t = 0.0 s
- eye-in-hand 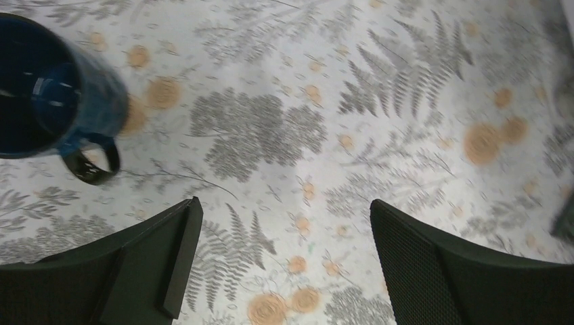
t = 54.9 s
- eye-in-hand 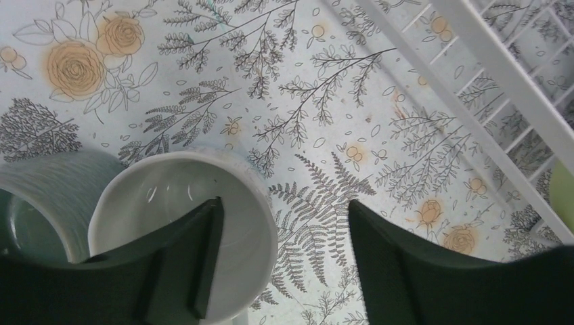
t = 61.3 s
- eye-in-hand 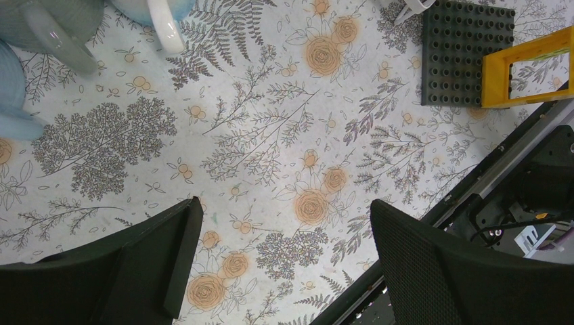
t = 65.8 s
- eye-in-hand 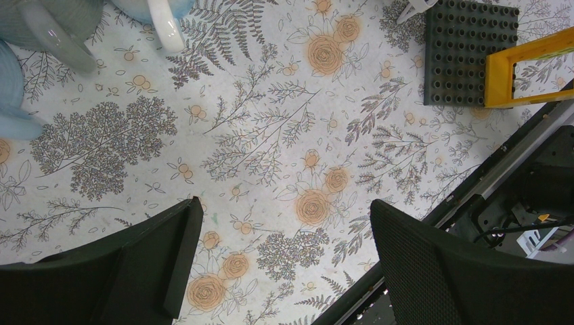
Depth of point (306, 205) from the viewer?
Approximately 13 in.
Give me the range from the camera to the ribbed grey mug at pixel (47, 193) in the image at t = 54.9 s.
It's about 5 in away.
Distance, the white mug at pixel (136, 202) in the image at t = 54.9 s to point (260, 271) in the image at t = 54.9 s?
3 in
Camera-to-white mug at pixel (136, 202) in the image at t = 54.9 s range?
Roughly 6 in.
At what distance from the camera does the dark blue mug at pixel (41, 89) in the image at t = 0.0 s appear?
Close to 10 in.
